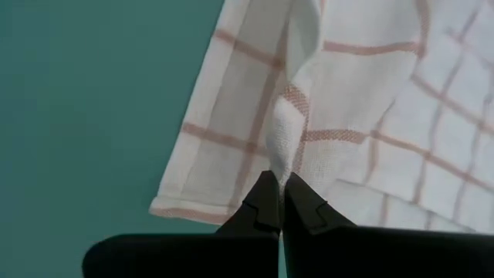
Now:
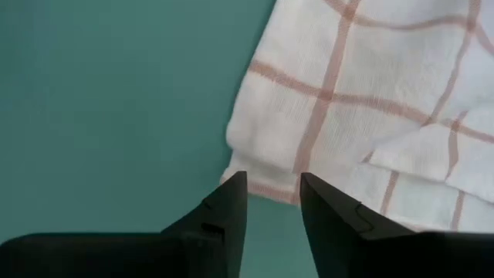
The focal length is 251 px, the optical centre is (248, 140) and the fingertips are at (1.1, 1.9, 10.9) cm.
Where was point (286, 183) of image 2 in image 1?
[221, 207]
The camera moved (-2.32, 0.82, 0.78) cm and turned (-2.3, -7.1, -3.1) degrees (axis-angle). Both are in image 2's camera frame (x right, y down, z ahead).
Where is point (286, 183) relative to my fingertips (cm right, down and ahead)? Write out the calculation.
Match in image 1: (221, 207)
Lens distortion: small
With the camera's turn undone = (221, 207) rotated by (2.3, 7.1, 3.1) degrees = (249, 195)
Shift in x = 249 - 286 = -37 px
Pixels from centre = 249 - 248 = 1 px
Depth = (focal length * move right - pixels from centre * move ahead) / shift = (251 * (-2.32) - 1 * 0.78) / (-37) = (-582.32 - 0.78) / (-37) = -583.1 / (-37) = 15.8 cm
Right of the camera = (x - centre x) * depth / focal length = (286 - 248) * 15.8 / 251 = 2.4 cm
Down from the camera = (y - centre y) * depth / focal length = (183 - 140) * 15.8 / 251 = 2.7 cm
From the fingertips = (right, down, depth) - fingertips = (2.4, 2.7, 15.8) - (1.1, 1.9, 10.9) = (1.3, 0.8, 4.9) cm
Would closing now pinch that exact spot? no
